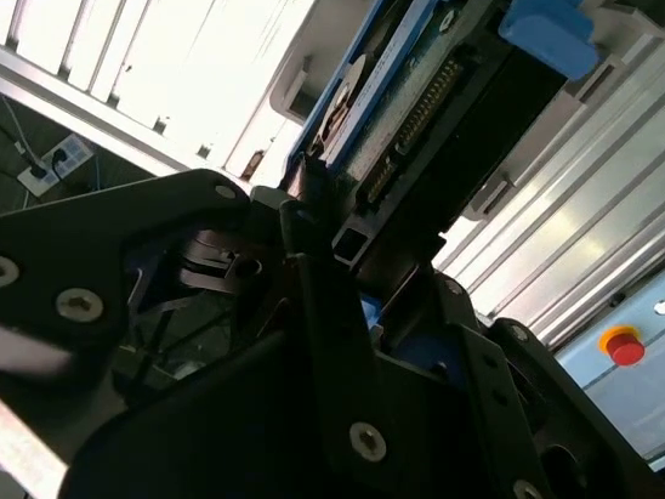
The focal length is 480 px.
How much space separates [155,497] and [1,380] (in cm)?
2.7

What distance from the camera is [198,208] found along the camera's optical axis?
0.326 feet

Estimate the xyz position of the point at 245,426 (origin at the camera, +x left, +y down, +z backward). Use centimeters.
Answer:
(1.2, 2.4, -6.7)

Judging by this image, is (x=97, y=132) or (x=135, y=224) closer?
(x=135, y=224)

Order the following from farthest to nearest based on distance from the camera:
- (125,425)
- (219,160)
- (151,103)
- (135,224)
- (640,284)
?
(640,284), (219,160), (151,103), (135,224), (125,425)

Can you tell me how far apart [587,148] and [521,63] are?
34.4 cm

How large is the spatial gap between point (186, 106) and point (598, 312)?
16.78 inches

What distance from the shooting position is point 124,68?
362 mm

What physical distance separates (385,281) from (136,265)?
64 millimetres

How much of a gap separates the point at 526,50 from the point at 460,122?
1.9 cm

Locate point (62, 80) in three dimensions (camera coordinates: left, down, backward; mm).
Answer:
(210, -131, -363)

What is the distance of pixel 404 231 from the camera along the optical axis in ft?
0.395

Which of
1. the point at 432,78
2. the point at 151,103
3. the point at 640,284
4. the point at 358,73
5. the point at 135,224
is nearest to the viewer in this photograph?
the point at 135,224

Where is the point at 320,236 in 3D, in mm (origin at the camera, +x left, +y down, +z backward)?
(3, -3, -112)

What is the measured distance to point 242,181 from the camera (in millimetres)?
411

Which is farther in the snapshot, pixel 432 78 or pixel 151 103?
pixel 151 103

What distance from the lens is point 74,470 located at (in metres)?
0.053

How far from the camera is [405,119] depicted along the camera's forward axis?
0.374 feet

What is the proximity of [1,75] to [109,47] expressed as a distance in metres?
0.091

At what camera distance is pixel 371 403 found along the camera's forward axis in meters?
0.071

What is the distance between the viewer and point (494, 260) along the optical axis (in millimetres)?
456

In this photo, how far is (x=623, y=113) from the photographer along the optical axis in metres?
0.378

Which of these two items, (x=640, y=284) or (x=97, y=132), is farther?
(x=640, y=284)
